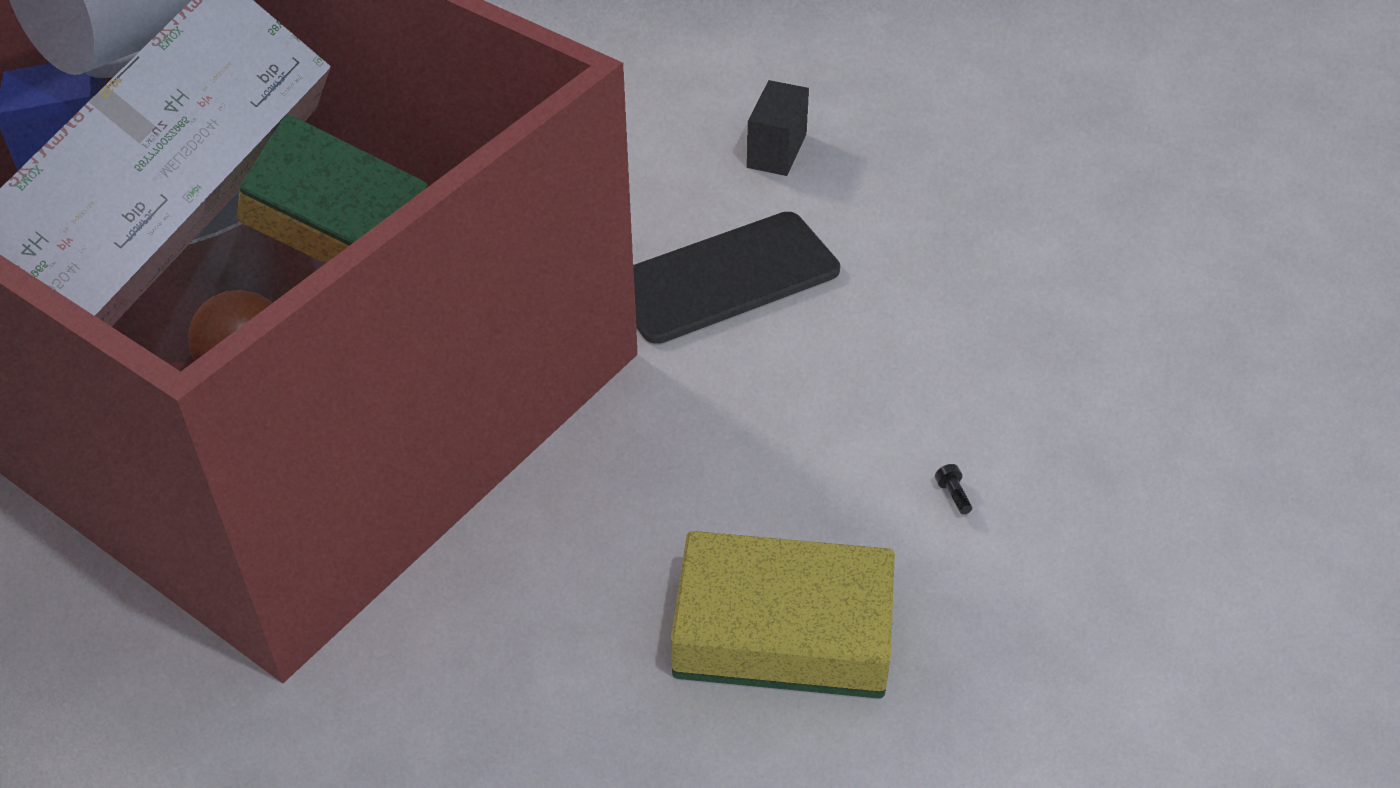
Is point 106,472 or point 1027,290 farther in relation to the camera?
point 1027,290

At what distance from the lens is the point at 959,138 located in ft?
3.688

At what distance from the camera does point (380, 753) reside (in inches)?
30.98

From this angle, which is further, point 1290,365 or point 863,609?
point 1290,365

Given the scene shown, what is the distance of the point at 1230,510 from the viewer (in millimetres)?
891

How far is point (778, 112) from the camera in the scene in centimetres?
107.8

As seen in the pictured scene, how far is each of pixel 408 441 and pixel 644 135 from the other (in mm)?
399

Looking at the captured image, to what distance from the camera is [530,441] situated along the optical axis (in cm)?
91.5

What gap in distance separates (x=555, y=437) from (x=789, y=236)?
22.5 centimetres

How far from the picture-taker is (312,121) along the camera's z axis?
1.026 meters

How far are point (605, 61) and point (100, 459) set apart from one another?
0.327 m

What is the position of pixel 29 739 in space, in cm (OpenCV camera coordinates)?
(-34.3, 17.7, 79.3)

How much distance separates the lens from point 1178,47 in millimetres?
1199

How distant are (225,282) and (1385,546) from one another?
0.691 metres

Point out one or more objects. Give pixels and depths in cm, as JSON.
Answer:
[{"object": "sponge", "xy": [320, 190], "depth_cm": 84.1}]

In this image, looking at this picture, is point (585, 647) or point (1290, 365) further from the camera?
point (1290, 365)

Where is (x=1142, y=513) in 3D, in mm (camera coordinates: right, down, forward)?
(253, 68, 889)

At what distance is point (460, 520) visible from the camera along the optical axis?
0.888 m
